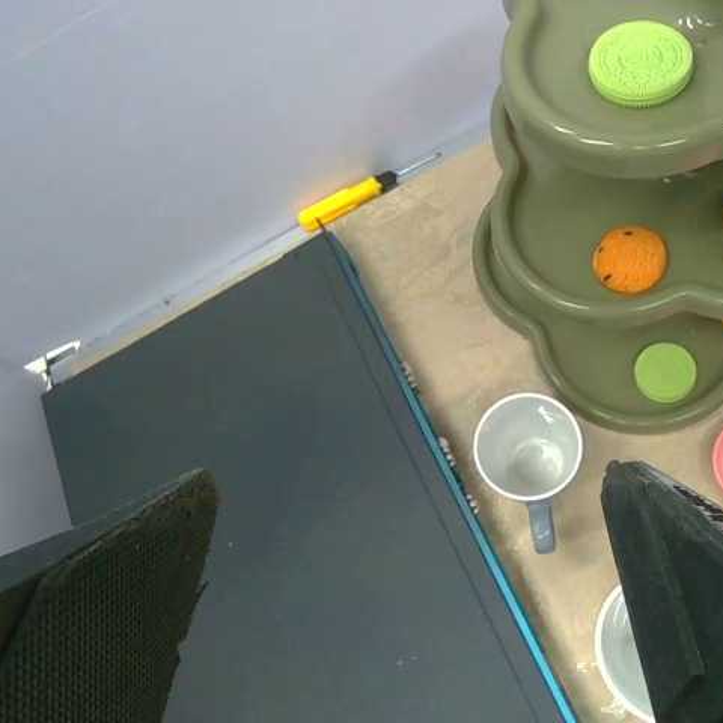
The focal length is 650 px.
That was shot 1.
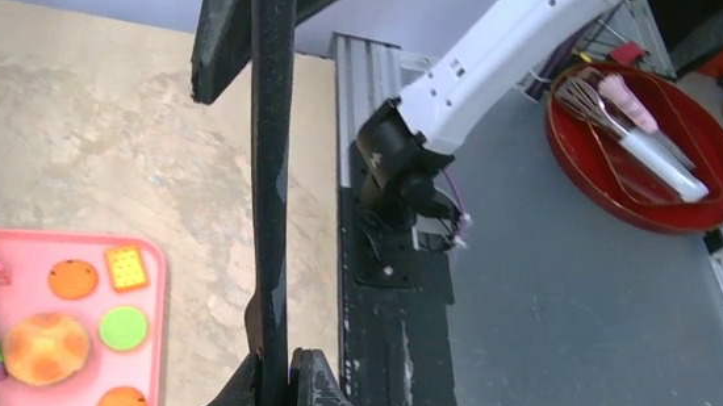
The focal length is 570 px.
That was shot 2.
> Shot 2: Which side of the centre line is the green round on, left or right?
left
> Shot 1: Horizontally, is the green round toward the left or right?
right
